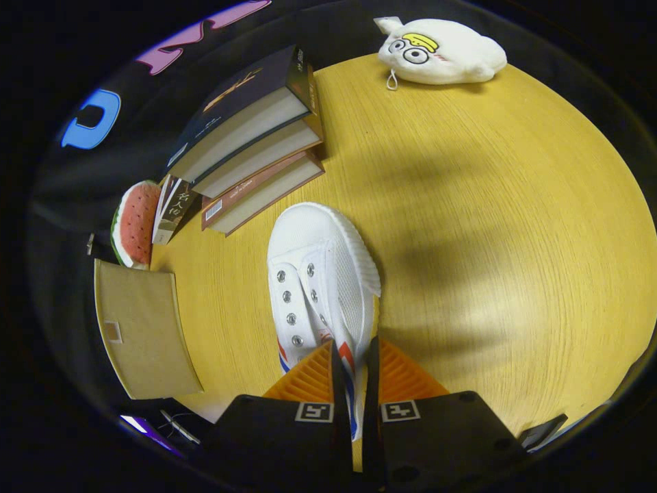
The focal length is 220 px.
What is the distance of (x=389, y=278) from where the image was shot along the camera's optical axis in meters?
0.169

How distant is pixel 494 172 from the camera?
0.140 meters

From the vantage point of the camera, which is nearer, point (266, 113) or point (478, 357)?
point (478, 357)

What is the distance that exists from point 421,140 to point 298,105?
0.396ft

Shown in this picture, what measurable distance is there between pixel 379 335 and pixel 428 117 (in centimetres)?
24.7

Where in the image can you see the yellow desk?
(501, 226)

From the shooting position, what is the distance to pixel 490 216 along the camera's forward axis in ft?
0.450

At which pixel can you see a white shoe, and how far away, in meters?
[322, 277], 0.137 meters

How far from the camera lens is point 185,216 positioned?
0.396m

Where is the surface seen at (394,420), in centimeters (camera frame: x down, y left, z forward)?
(6.5, -1.9, 4.9)

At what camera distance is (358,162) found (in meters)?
0.211

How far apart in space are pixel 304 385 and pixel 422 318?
0.342 ft

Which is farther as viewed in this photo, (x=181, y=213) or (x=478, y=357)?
(x=181, y=213)

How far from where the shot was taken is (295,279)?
14.8cm

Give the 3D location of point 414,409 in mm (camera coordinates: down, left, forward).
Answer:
(65, -27, 53)

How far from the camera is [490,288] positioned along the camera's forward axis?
127mm

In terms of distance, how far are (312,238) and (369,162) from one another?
114 millimetres

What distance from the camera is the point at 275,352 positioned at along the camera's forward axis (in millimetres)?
211

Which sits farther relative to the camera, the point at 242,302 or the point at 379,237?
the point at 242,302
